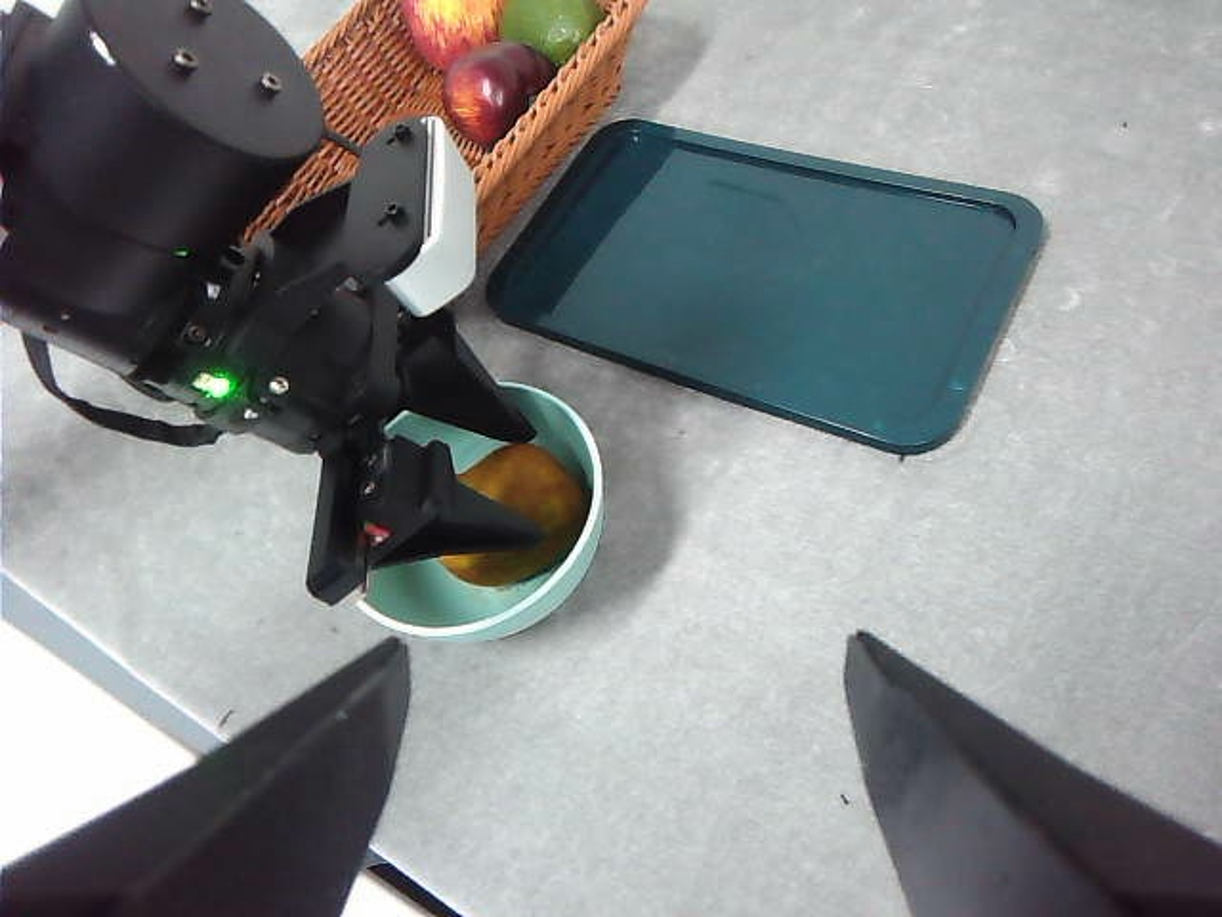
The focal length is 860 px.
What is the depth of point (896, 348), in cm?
41.4
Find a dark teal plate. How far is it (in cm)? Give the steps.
Position in the image: (762, 266)
Edges: (551, 194), (1000, 339)
Size in the image = √((1000 − 551)² + (339 − 194)²) = 472 px
True size ≈ 26.8 cm
Distance from the camera = focal length × true size ÷ size in the image = 860 × 26.8 ÷ 472 = 48.8 cm
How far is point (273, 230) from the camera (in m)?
0.28
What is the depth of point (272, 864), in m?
0.08
